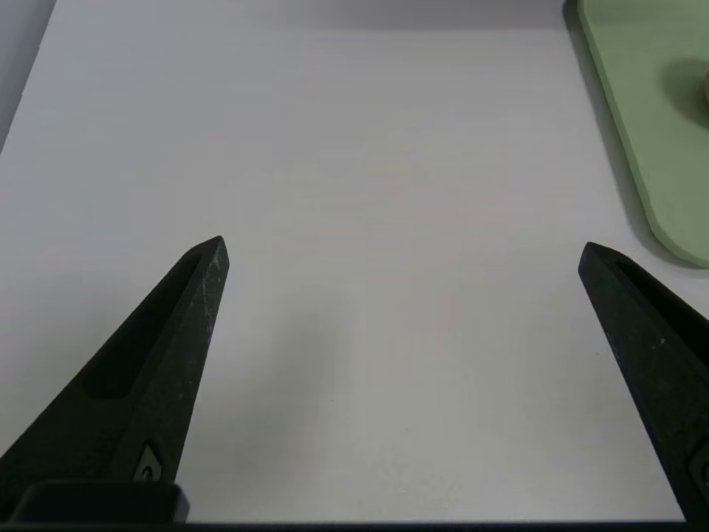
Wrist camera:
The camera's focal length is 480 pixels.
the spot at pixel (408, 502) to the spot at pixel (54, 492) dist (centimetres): 20.0
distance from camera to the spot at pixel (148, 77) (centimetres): 34.9
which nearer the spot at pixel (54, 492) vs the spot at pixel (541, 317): spot at pixel (54, 492)
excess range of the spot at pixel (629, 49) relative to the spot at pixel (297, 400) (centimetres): 11.3
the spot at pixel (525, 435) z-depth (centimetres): 24.2
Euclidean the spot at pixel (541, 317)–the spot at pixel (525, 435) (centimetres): 6.7
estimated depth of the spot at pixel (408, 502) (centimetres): 22.8
